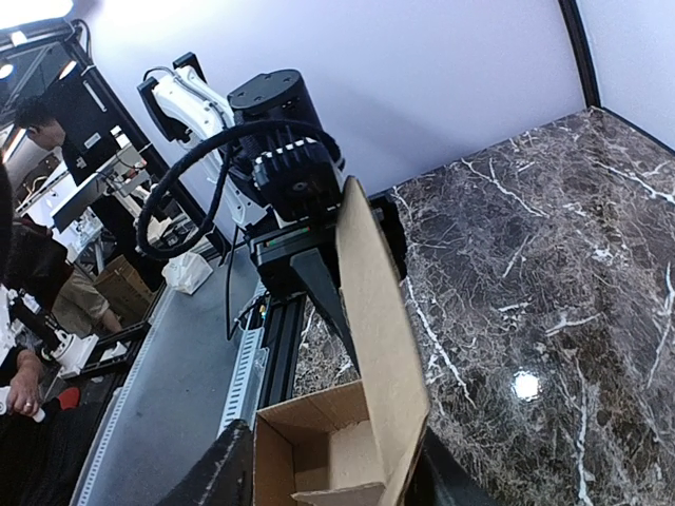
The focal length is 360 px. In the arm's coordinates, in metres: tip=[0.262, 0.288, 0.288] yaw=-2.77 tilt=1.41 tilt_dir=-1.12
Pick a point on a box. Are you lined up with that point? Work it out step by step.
Box: pixel (341, 445)
Spot straight below the gripper: below the image
Error right in the image ≈ -0.084 m
Error up in the image ≈ 0.085 m
Image right, in the arm's axes = (cos(yaw), sin(yaw)) = (cos(-2.77), sin(-2.77)) = (-0.932, -0.363)
Image up, in the arm's axes = (-sin(yaw), cos(yaw)) = (0.363, -0.932)
Move = error right * image right + error up * image up = -0.084 * (-0.932, -0.363) + 0.085 * (0.363, -0.932) = (0.109, -0.049) m
Goal = tip + move = (0.262, 0.288) + (0.109, -0.049) = (0.371, 0.239) m
Distance to move = sqrt(0.109^2 + (-0.049)^2) = 0.120 m
Lined up (within 0.02 m)? 0.120 >= 0.02, so no
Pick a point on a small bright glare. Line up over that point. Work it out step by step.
Small bright glare: pixel (525, 384)
Spot straight below the gripper: below the image
Error right in the image ≈ 0.086 m
Error up in the image ≈ 0.137 m
Image right, in the arm's axes = (cos(yaw), sin(yaw)) = (cos(-2.77), sin(-2.77)) = (-0.932, -0.363)
Image up, in the arm's axes = (-sin(yaw), cos(yaw)) = (0.363, -0.932)
Move = error right * image right + error up * image up = 0.086 * (-0.932, -0.363) + 0.137 * (0.363, -0.932) = (-0.030, -0.159) m
Goal = tip + move = (0.262, 0.288) + (-0.030, -0.159) = (0.232, 0.129) m
Distance to move = sqrt((-0.030)^2 + (-0.159)^2) = 0.162 m
Lined up before the move (within 0.02 m)? 0.162 >= 0.02, so no
